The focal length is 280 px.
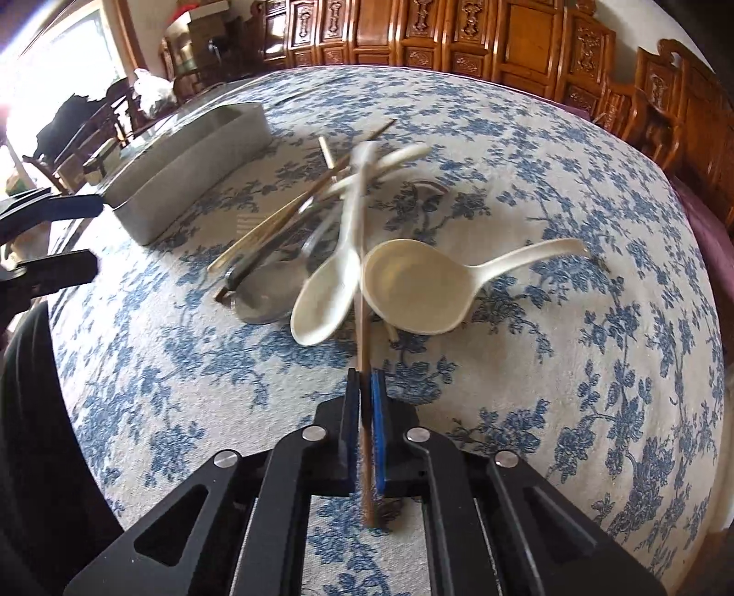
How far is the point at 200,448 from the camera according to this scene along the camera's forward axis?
4.72 inches

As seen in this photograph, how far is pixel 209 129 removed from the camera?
0.291 m

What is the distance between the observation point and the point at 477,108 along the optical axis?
0.310m

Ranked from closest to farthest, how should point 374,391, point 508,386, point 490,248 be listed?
1. point 374,391
2. point 508,386
3. point 490,248

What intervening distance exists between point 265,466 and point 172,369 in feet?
0.391

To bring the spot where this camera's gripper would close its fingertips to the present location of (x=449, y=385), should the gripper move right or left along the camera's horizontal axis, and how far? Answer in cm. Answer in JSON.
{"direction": "right", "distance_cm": 4.0}

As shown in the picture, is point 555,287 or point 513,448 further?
point 555,287

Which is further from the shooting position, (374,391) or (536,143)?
(536,143)

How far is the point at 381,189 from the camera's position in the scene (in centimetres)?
21.0

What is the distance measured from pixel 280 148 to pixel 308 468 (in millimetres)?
316

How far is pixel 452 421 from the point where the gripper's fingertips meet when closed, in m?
0.043

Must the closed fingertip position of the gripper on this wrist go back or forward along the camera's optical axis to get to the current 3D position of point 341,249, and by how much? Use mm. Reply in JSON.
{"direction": "forward", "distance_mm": 34}

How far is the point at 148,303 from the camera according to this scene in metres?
0.175

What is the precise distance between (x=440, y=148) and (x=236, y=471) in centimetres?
29.4

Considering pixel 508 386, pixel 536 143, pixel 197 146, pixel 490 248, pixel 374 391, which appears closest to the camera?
pixel 374 391

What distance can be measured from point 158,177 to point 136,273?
0.298 feet

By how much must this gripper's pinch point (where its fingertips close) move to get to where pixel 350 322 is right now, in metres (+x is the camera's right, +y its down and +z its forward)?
(-0.009, -0.029, 0.023)

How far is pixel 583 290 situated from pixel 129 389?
31.7cm

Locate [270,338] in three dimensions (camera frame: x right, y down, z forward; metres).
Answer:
(-0.053, 0.016, 0.151)

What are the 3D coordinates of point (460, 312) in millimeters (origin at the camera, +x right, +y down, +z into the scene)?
(48, 1, 137)

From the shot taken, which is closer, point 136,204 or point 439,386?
point 439,386

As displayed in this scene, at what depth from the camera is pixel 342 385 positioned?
13.5cm

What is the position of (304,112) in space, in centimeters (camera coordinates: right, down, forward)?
(-8.9, -29.0, 33.6)

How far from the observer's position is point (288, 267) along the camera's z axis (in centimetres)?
17.0

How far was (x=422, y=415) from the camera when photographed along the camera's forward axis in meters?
0.124

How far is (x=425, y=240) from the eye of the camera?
178mm

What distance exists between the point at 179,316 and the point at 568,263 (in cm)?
27.5
